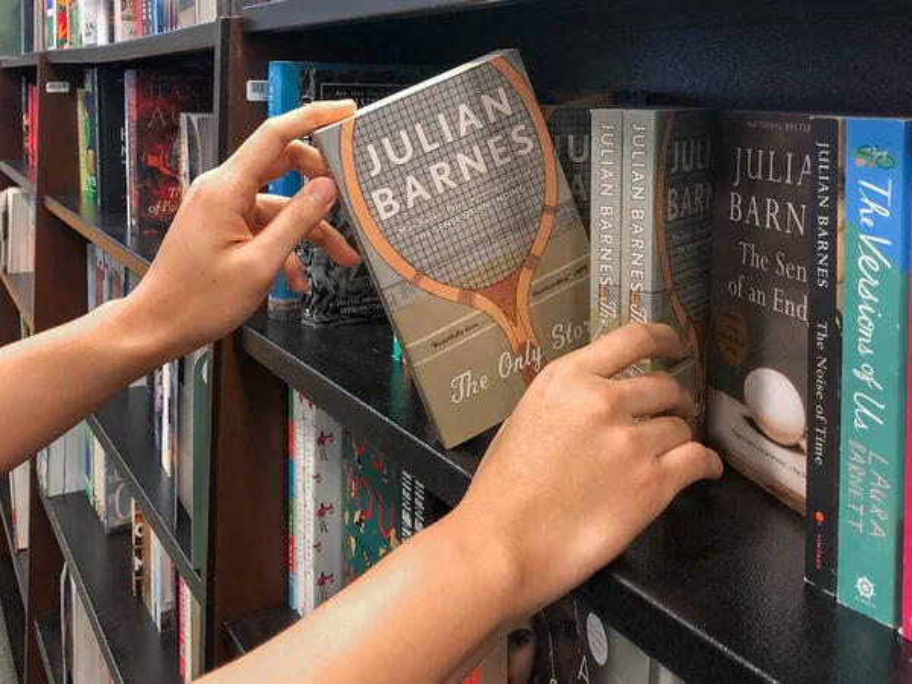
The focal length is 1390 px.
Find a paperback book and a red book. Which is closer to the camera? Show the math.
Paperback book: pixel (762, 301), depth ≈ 74.8 cm
Red book: pixel (158, 142), depth ≈ 161.1 cm
Depths: 74.8 < 161.1
Closer: paperback book
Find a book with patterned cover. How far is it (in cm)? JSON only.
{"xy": [465, 236], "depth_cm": 79.0}
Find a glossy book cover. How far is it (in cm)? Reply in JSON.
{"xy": [873, 365], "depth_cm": 62.6}
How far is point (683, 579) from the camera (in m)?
0.686
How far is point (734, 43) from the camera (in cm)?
95.8
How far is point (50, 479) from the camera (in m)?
2.024
